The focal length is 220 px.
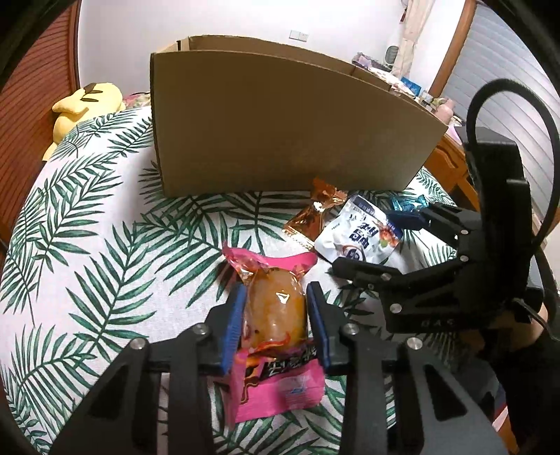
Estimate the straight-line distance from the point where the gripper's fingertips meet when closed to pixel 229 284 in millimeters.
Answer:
34

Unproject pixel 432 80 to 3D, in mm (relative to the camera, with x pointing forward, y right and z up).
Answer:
(1142, 1348, 1322)

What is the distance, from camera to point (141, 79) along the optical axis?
1185 millimetres

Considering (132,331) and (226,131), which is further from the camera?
(226,131)

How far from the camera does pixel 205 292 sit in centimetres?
13.2

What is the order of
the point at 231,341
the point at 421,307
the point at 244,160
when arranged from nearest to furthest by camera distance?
1. the point at 231,341
2. the point at 421,307
3. the point at 244,160

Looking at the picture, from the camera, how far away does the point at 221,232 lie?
0.532 feet

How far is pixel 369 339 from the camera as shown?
6.9 centimetres

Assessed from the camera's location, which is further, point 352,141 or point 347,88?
point 352,141

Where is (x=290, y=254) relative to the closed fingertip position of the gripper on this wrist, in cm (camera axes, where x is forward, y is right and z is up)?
(3.5, 1.0, 1.8)

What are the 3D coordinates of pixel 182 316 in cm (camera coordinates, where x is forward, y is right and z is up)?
(11.8, -5.9, -5.3)

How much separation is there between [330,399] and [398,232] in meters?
0.161

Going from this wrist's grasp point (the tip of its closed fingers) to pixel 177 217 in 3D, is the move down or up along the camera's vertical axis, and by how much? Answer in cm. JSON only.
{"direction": "up", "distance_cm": 4.6}

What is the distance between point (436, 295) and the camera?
0.306 feet

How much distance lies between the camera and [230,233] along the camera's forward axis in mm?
163

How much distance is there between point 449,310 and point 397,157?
17.8 centimetres

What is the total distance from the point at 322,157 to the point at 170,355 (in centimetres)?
17.9

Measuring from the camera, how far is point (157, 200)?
0.537ft

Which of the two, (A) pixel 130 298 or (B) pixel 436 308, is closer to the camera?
(B) pixel 436 308

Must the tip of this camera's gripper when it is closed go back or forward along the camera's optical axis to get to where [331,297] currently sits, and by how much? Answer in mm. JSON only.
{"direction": "forward", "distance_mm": 20}

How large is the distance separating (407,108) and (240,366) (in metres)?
0.233

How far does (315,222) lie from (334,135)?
0.075m

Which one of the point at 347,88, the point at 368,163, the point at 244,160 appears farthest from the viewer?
the point at 368,163

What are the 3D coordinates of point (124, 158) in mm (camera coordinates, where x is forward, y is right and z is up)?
(186, -174, 84)

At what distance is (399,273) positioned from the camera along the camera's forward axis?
0.124 meters

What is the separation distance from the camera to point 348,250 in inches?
6.57
